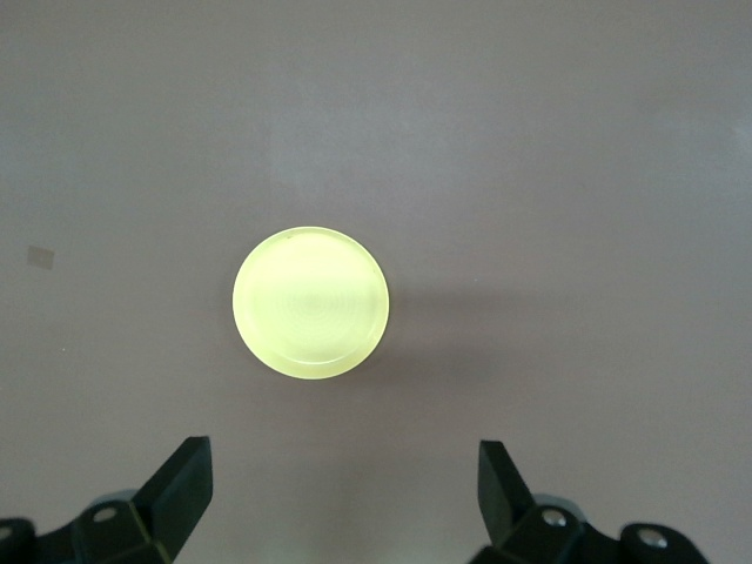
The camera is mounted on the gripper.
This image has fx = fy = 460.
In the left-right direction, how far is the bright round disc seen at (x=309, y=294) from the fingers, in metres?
Left: 0.070 m.
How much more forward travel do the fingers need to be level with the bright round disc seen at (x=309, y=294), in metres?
0.394 m.
